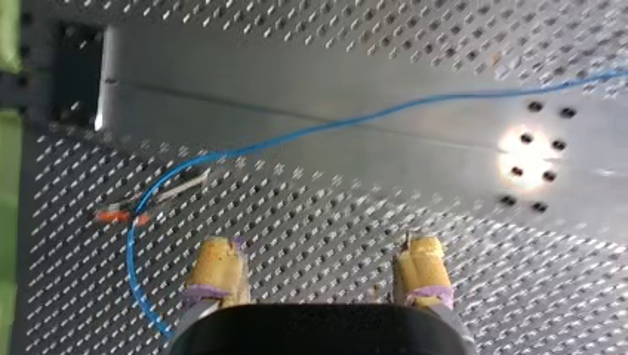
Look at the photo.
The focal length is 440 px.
Give the depth of the spot at pixel column 240, row 195 relative to the camera. Roughly is fine.
I'd estimate 46 cm.

Report the depth value at the spot at pixel column 373, row 31. Roughly is fine.
Looks like 41 cm.

Say which is more distant from the camera: the spot at pixel column 313, row 117 or the spot at pixel column 58, row 332.
I'd go with the spot at pixel column 58, row 332.

